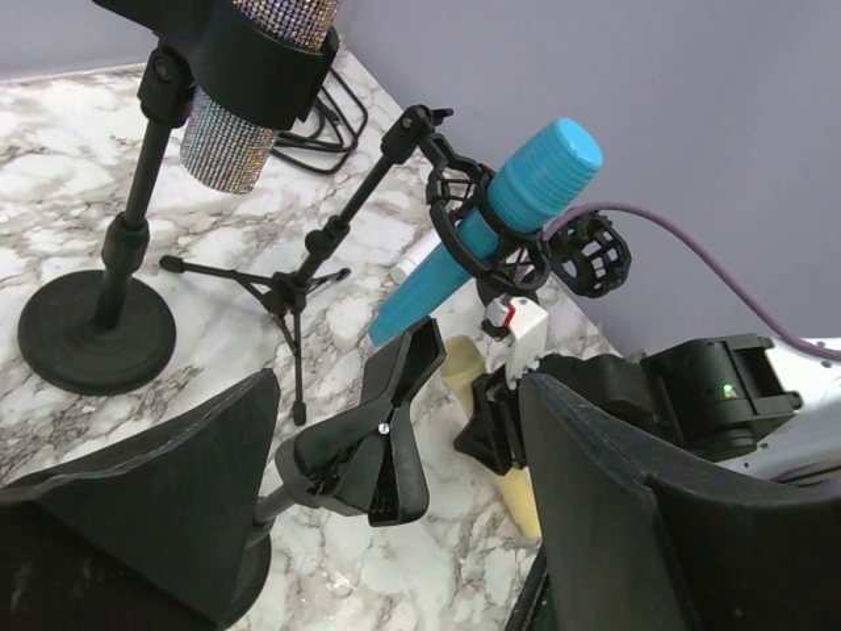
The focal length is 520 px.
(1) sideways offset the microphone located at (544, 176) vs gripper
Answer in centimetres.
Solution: Around 7.3cm to the right.
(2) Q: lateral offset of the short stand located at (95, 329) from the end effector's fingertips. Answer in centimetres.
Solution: My estimate is 25.3cm to the left.
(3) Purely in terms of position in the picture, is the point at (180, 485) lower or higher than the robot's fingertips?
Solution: The point at (180, 485) is lower in the picture.
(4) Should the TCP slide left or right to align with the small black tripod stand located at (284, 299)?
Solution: I'd say left.
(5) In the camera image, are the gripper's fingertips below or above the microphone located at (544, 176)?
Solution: In the camera image, the gripper's fingertips are below the microphone located at (544, 176).
